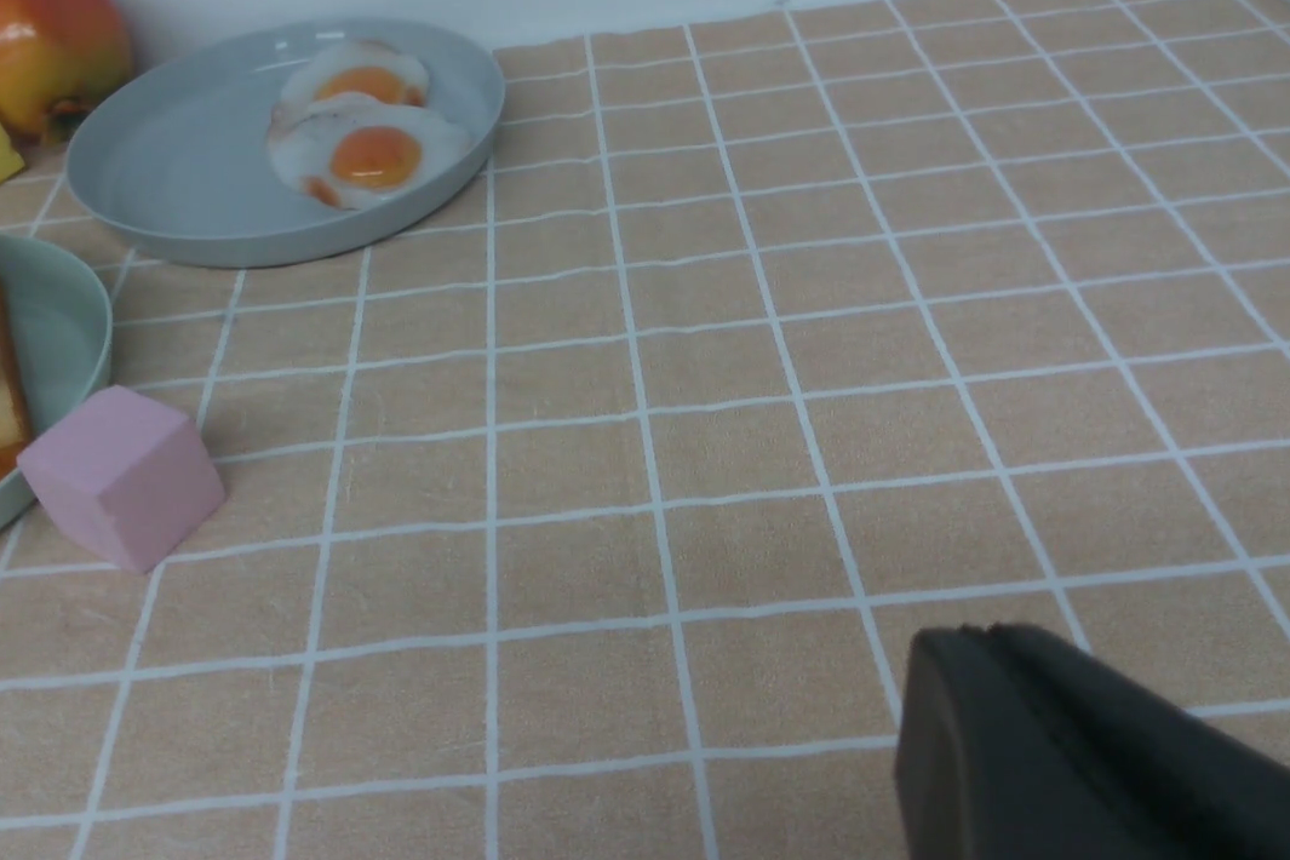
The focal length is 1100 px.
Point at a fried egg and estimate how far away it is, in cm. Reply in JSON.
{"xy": [360, 149], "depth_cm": 45.3}
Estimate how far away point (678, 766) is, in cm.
25.2
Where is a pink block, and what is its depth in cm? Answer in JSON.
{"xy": [118, 470], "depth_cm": 29.6}
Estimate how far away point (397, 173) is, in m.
0.444
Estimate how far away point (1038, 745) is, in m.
0.079
